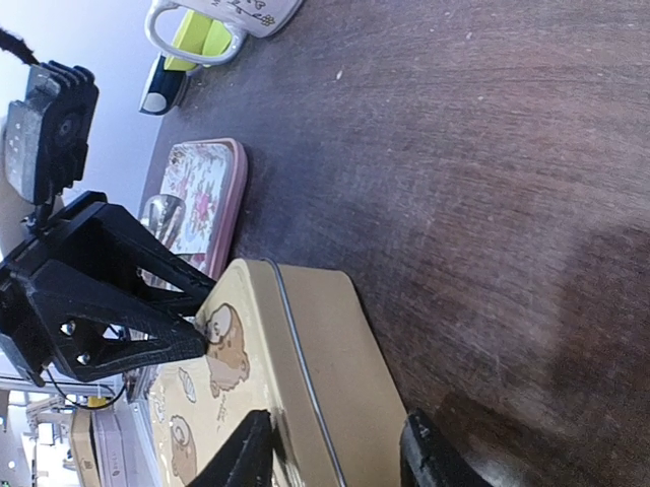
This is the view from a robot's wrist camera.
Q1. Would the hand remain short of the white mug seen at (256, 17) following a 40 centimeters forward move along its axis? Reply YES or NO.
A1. NO

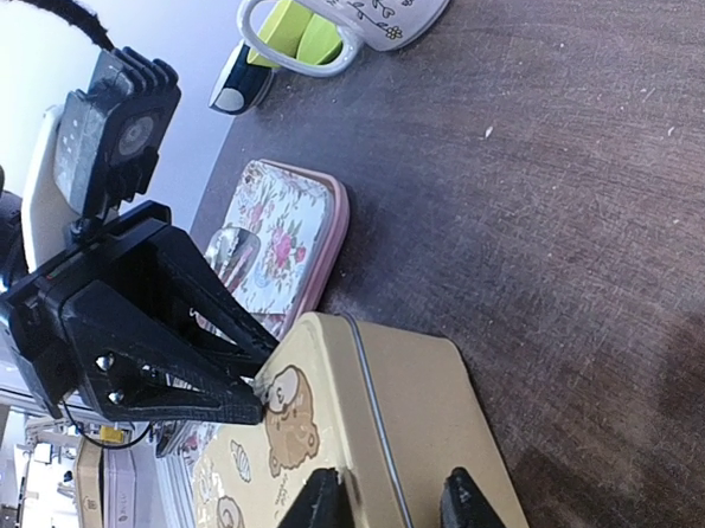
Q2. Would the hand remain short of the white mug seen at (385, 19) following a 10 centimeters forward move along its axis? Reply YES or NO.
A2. YES

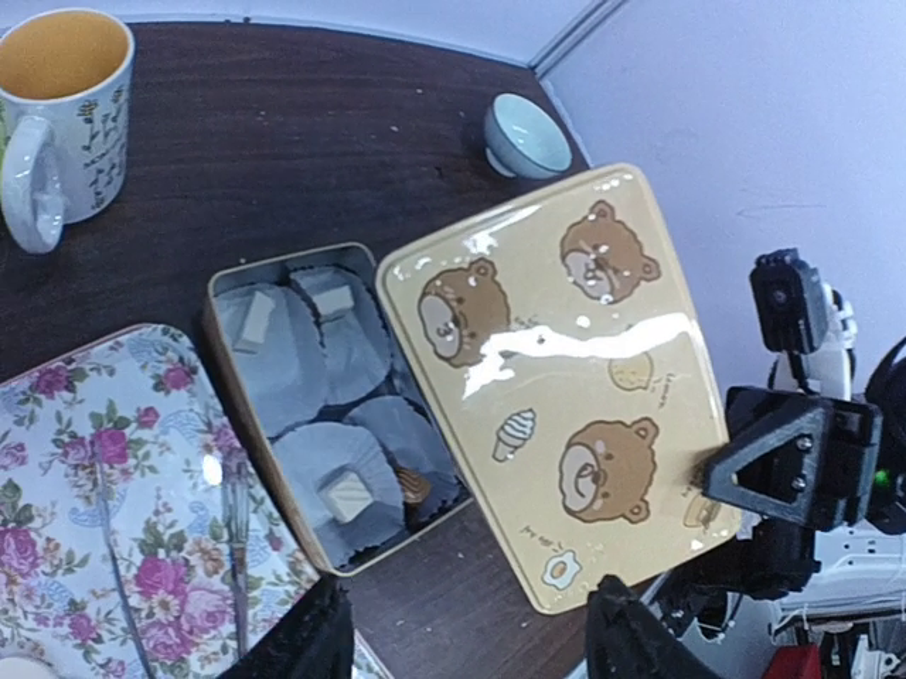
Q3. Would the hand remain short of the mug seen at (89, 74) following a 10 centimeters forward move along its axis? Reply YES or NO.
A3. YES

